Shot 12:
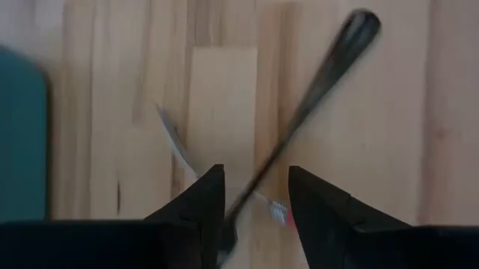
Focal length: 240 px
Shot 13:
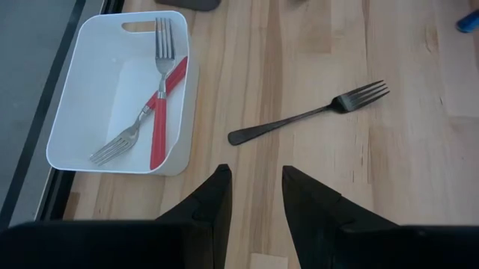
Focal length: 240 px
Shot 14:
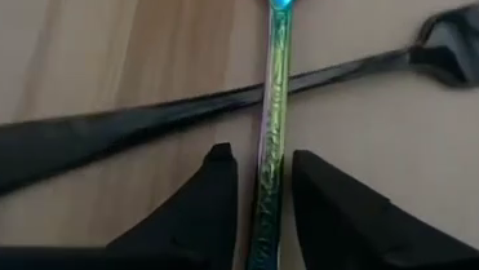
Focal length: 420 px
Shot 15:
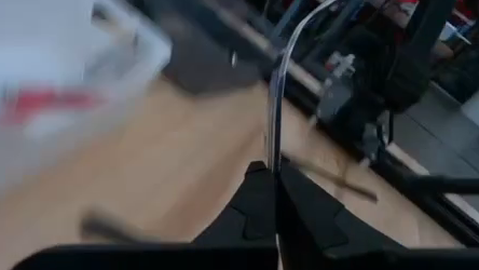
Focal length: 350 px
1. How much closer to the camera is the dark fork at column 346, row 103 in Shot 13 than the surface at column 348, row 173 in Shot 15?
0.210 m
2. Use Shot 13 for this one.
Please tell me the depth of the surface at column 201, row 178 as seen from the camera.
0.307 m
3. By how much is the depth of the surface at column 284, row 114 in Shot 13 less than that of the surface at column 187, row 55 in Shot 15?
0.178 m
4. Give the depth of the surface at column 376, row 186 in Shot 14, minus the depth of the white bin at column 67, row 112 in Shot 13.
-0.170 m
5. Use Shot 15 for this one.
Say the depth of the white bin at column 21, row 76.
0.304 m
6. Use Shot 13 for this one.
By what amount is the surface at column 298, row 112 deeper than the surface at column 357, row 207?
0.247 m
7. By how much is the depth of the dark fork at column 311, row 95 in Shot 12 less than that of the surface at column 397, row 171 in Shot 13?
0.145 m
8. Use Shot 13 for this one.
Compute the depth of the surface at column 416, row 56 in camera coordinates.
0.321 m
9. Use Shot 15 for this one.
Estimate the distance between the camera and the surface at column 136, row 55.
0.329 m
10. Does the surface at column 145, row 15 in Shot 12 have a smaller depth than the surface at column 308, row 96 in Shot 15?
Yes
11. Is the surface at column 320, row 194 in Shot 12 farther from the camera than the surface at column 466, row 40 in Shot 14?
No
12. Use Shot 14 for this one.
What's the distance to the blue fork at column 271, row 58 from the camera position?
0.101 m
